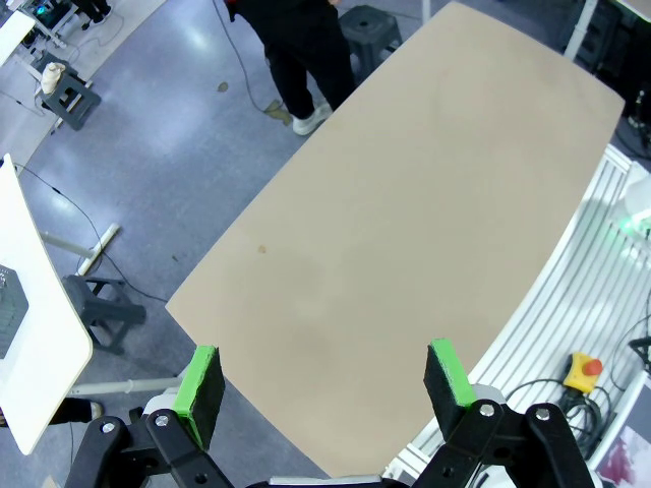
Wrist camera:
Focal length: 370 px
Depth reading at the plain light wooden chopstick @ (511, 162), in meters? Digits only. not found
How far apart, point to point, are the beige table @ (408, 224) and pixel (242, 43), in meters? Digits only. 2.14
